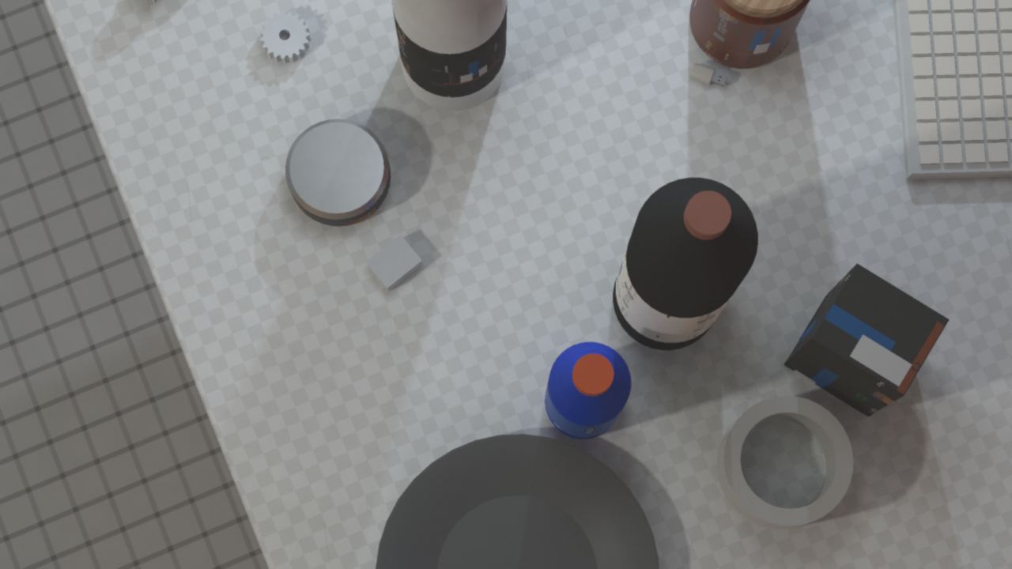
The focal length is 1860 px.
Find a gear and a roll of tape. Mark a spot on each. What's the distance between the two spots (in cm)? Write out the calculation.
Gear: at (283, 28), depth ≈ 156.6 cm
Roll of tape: at (828, 441), depth ≈ 148.3 cm
Offset in the image plane ≈ 55.9 cm
Depth offset = 156.6 - 148.3 = 8.3 cm
Total distance = sqrt(offset in the image plane^2 + depth offset^2) = sqrt(55.9^2 + 8.3^2) = 56.5 cm
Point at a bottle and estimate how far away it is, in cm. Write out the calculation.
Position in the image: (683, 262)
Edges: (627, 245), (739, 283)
Size in pixels = sqrt((739 - 627)^2 + (283 - 245)^2) = 118 px
Actual size ≈ 8.3 cm
Depth = focal length * actual size / size in pixels = 1860 * 8.3 / 118 = 130.8 cm
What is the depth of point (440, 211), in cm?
155.2
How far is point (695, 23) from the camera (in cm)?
155.1
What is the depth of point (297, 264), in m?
1.542
